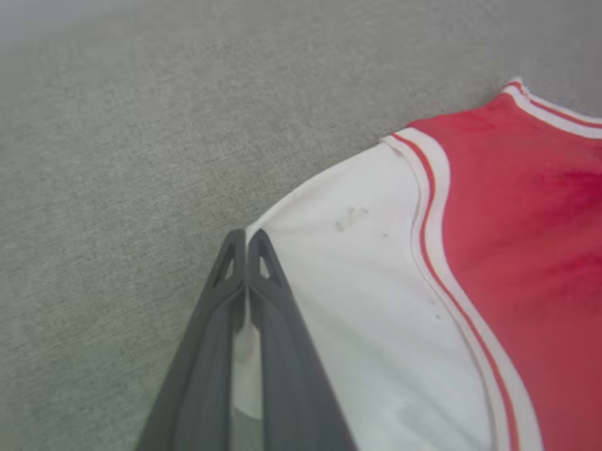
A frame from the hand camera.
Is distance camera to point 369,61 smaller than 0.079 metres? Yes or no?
no
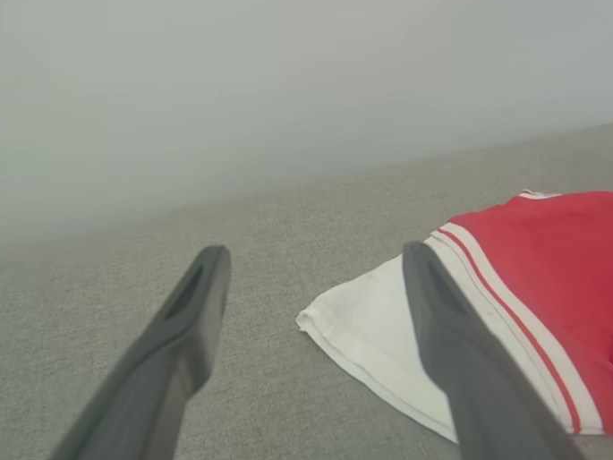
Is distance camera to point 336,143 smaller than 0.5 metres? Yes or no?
no
